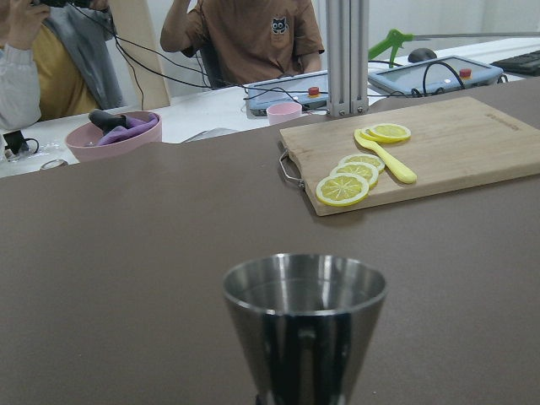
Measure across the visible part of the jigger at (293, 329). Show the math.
True span ≈ 4.5 cm
Edges: (235, 329), (373, 329)
Span in the image = 373 - 235 = 138 px
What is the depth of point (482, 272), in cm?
34.5
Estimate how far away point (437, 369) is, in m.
0.27
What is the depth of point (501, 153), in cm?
48.4
